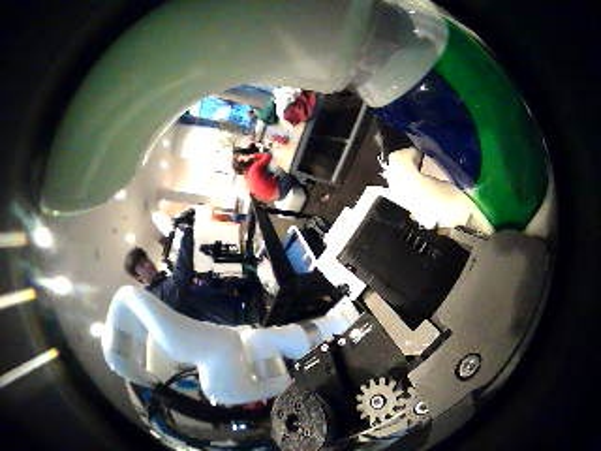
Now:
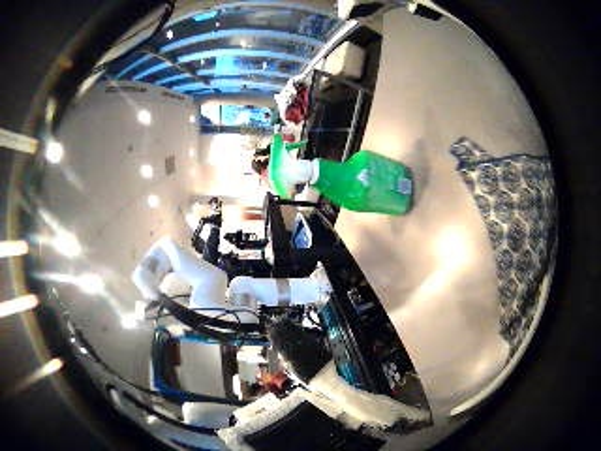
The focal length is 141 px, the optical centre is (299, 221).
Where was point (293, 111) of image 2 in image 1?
[294, 110]
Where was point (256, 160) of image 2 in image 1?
[238, 159]
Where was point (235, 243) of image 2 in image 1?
[212, 255]
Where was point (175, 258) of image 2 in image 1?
[156, 327]
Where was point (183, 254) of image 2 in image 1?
[168, 320]
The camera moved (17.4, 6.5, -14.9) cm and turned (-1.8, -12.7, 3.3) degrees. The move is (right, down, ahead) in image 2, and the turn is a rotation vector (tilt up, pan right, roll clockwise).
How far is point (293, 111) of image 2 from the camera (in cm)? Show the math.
Match in image 1: (294, 110)
Lens distortion: too large to triangulate
Depth by eye ≈ 110.4 cm
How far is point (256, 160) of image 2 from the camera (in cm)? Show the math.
Match in image 1: (238, 159)
Lens distortion: too large to triangulate
Depth by eye ≈ 169.8 cm
